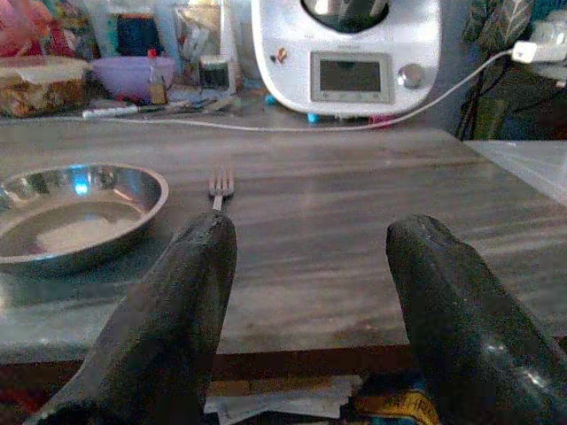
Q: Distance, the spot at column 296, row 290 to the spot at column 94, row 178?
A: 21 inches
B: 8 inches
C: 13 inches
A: B
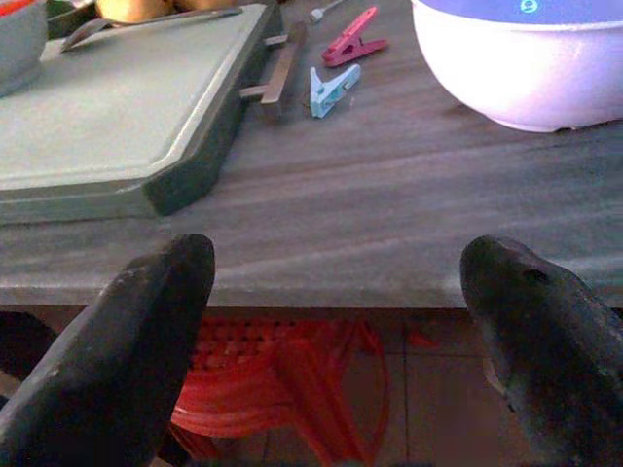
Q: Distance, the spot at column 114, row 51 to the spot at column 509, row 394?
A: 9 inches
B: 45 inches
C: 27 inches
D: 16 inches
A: D
